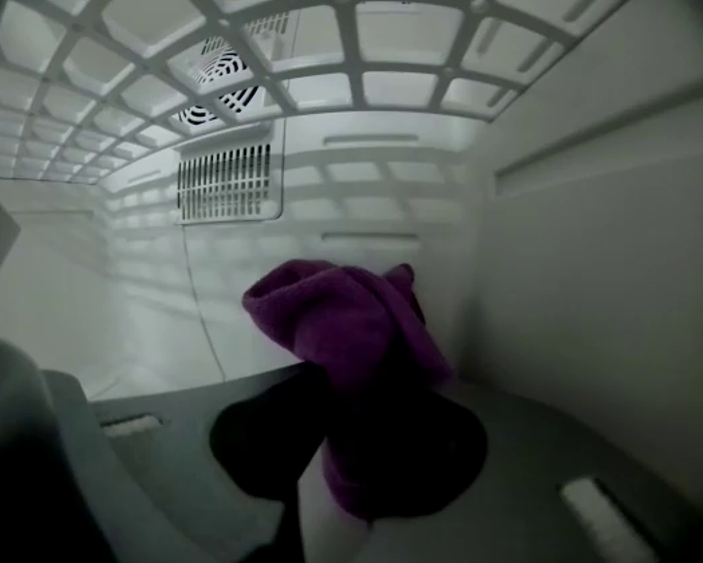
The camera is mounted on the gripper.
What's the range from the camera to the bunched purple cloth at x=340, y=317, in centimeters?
Somewhere near 9.1 cm.

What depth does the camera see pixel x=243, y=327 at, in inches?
That's 5.5 in.

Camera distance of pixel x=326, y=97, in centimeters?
The camera is 9.8 cm from pixel x=326, y=97.

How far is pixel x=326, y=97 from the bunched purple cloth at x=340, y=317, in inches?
Around 5.2 in.

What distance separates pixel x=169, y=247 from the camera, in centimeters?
About 13.3 cm from the camera.

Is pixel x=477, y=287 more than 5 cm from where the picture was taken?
Yes

